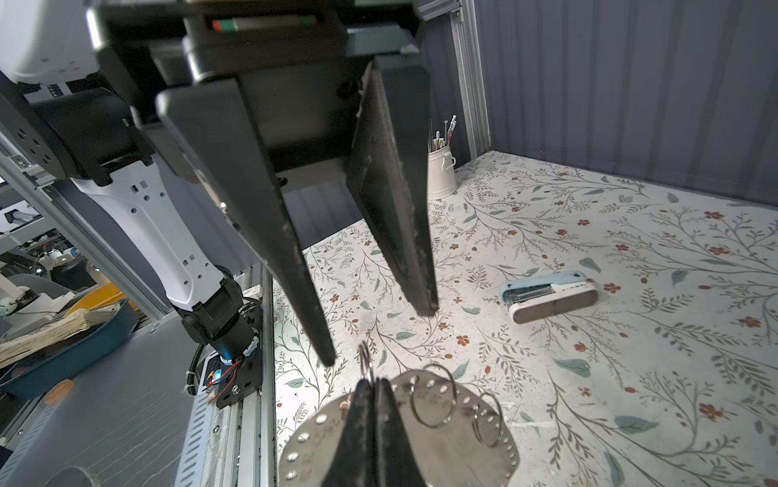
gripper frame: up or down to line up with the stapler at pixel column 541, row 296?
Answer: You'd move down.
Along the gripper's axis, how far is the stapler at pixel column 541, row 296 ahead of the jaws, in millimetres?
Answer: 215 millimetres or so.
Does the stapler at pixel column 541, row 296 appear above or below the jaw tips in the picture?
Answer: The stapler at pixel column 541, row 296 appears above the jaw tips in the picture.
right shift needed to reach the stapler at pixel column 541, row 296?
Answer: yes
